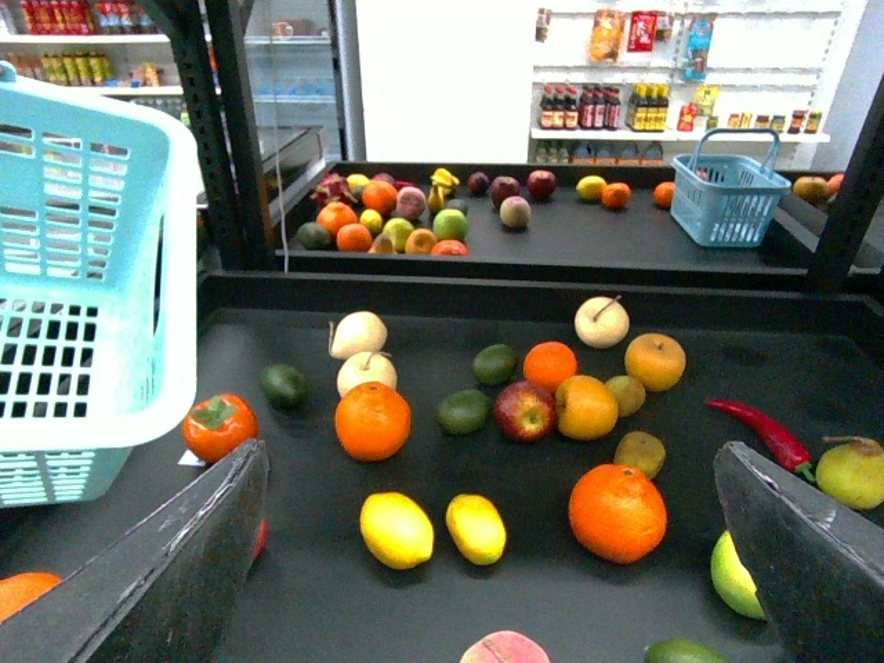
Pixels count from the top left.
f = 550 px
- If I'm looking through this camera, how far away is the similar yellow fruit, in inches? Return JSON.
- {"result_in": 22.3}
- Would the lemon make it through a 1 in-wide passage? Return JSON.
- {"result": false}
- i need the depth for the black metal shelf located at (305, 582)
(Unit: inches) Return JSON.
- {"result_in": 22.5}
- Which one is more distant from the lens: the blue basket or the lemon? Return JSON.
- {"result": "blue basket"}
